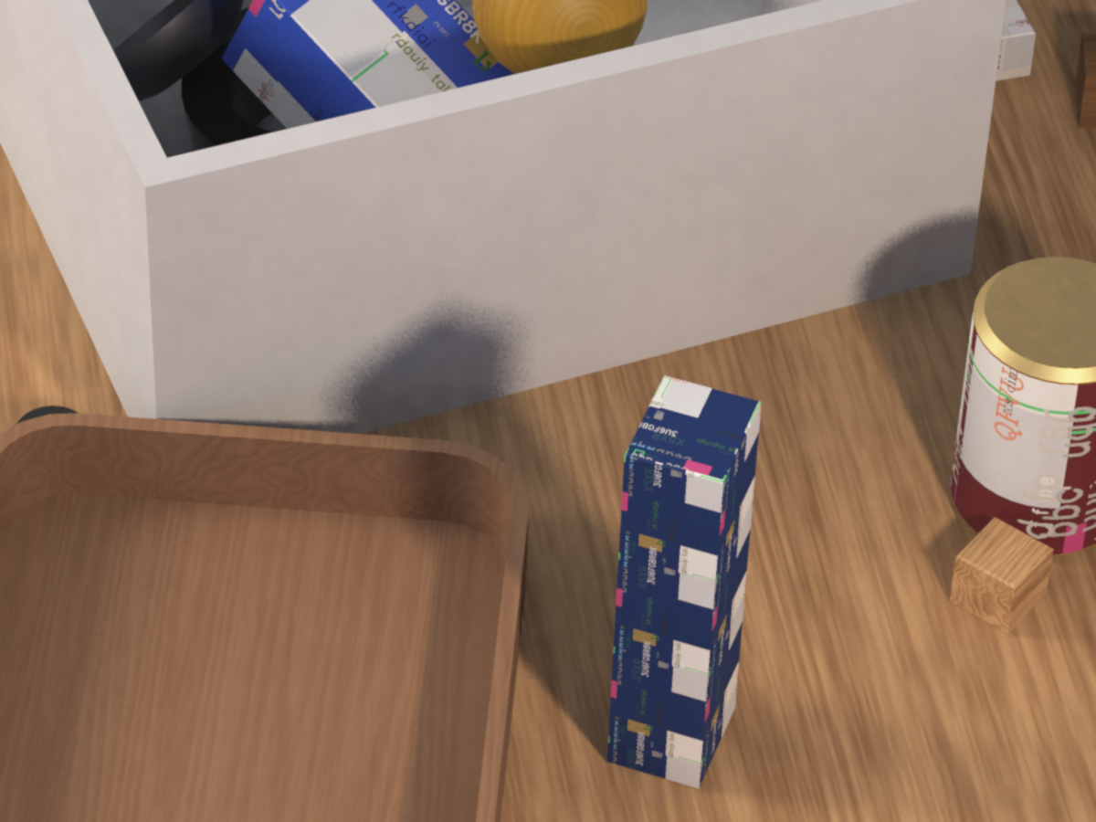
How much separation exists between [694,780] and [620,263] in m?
0.247

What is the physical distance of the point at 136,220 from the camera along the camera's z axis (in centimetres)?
178.3

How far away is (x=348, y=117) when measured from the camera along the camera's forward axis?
1.785 meters

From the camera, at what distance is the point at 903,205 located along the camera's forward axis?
1.931m

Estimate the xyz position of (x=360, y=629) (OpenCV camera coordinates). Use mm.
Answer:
(-77, 90, 1814)

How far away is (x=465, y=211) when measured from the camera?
1.830 meters

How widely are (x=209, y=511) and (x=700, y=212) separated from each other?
0.244 metres

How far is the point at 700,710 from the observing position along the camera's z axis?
1729 millimetres

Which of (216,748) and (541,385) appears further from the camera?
(541,385)

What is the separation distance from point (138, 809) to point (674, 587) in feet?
0.770

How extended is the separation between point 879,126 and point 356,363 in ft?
0.805

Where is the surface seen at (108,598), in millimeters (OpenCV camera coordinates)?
(-181, 77, 1822)

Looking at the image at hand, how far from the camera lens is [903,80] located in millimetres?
1877

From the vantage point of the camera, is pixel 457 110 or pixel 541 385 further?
pixel 541 385

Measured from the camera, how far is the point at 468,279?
6.098ft

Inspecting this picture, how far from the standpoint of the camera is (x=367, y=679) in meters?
1.795
